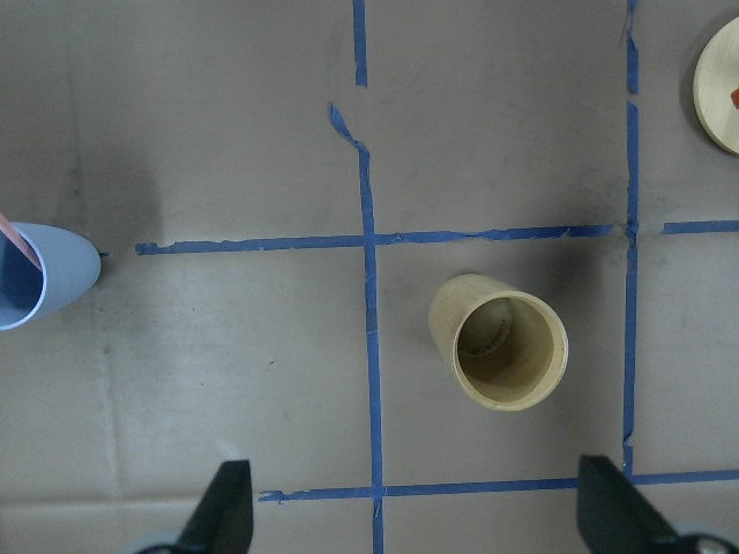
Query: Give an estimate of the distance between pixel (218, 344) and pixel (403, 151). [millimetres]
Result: The 3D distance between pixel (218, 344) and pixel (403, 151) comes to 242 millimeters.
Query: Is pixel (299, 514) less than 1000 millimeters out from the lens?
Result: yes
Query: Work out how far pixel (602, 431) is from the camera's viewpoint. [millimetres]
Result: Seen from the camera, pixel (602, 431) lies at a depth of 503 millimeters.
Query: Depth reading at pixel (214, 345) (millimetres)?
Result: Judging by eye, pixel (214, 345) is 490 millimeters from the camera.
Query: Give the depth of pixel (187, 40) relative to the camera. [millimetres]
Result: Looking through the camera, pixel (187, 40) is about 460 millimeters away.
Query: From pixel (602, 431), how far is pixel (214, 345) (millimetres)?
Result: Going straight from pixel (602, 431) to pixel (214, 345) covers 371 millimeters.
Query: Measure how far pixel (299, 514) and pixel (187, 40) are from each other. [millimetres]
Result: Pixel (299, 514) and pixel (187, 40) are 443 millimeters apart.
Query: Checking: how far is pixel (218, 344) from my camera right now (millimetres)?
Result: Relative to the camera, pixel (218, 344) sits at a depth of 490 millimeters.
